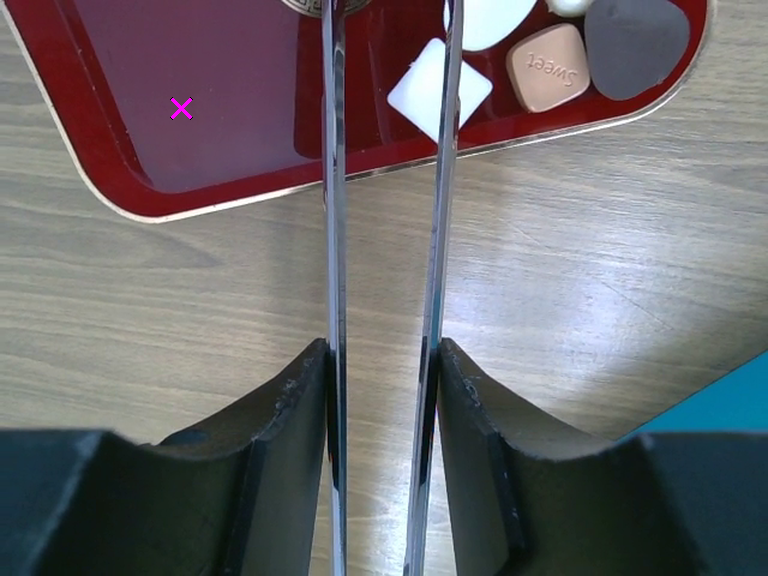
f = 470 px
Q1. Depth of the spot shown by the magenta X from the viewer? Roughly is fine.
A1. around 20cm

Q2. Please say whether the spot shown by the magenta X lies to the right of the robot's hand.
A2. no

